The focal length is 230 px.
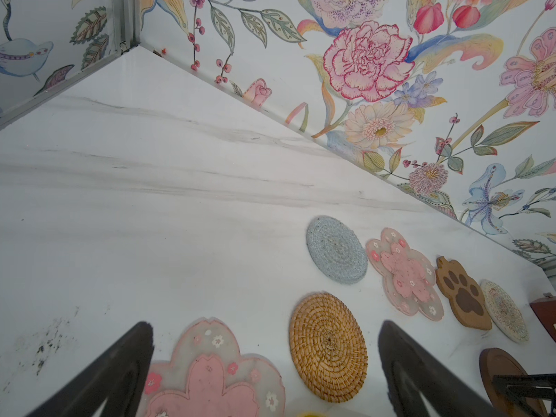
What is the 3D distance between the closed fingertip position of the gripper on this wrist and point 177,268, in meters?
0.196

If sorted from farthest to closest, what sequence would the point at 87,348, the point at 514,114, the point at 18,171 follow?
the point at 514,114, the point at 18,171, the point at 87,348

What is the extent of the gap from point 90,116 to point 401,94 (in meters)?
0.539

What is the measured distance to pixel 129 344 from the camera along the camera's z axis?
0.260 feet

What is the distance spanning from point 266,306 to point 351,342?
118 millimetres

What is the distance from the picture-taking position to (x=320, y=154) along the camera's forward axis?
50.1 cm

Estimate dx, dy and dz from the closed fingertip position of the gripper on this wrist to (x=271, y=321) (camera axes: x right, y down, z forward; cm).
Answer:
(-0.3, 7.4, 18.0)

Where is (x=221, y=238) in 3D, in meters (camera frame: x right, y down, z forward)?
(-0.074, 0.036, 0.300)

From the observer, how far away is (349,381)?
0.278 metres

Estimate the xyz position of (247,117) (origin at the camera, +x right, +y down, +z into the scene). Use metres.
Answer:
(-0.060, -0.169, 0.457)

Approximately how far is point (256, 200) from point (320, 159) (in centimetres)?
19.7

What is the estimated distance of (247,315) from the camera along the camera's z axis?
0.267 metres

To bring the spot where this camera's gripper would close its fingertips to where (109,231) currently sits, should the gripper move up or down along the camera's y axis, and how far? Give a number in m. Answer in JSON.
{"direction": "up", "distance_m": 0.025}

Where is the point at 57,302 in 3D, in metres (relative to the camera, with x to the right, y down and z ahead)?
(-0.196, 0.077, 0.199)

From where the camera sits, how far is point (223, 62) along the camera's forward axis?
0.475 m

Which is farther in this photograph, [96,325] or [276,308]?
[276,308]

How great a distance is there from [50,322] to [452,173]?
0.744 metres

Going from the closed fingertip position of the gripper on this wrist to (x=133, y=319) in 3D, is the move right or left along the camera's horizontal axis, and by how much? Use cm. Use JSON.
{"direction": "left", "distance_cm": 13.1}

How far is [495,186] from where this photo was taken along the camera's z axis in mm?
588

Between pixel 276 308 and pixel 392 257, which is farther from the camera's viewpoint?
pixel 392 257

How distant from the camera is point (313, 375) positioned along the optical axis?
26.3 cm

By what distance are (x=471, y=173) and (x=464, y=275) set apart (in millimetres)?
238

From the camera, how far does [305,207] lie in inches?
15.65

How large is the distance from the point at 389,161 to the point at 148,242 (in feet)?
1.777

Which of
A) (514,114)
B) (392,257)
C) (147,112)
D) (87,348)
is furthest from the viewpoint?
(514,114)

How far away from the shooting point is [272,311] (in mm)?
282

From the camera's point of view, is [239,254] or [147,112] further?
[147,112]
